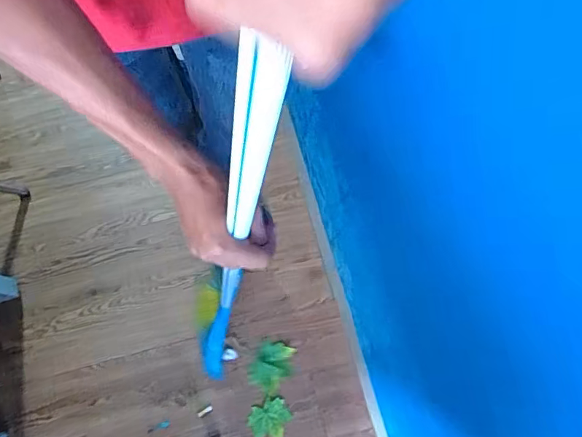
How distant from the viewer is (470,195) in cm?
67.3

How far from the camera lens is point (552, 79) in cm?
53.8

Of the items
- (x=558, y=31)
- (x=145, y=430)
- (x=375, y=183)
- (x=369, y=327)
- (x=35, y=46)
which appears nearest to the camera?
(x=35, y=46)

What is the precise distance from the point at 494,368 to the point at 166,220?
90.1 centimetres

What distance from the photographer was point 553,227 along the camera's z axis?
567mm

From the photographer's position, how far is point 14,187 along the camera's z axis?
1243 millimetres

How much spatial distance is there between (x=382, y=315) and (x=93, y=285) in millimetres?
795

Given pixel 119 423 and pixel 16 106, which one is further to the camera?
pixel 16 106

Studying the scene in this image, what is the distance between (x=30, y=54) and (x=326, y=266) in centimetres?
102.6

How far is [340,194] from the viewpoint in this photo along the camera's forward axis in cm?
96.1

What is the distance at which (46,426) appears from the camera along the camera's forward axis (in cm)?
110.4

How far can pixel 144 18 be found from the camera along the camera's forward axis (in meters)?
0.443

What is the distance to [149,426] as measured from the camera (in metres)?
1.132

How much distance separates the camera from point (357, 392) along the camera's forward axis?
3.910 feet

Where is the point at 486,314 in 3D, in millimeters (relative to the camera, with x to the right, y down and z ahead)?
(273, 137, 666)

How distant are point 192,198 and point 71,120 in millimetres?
1093

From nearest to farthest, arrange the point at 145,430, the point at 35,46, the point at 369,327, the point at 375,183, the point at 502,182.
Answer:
the point at 35,46 < the point at 502,182 < the point at 375,183 < the point at 369,327 < the point at 145,430

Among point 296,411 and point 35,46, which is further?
point 296,411

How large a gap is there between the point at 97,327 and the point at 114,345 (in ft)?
0.226

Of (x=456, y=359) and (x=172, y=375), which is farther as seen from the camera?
(x=172, y=375)

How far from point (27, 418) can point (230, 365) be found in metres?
0.551

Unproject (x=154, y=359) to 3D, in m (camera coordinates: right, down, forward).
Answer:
(-0.370, 0.383, 1.182)

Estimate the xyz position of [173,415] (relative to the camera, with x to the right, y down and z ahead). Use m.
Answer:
(-0.308, 0.518, 1.141)
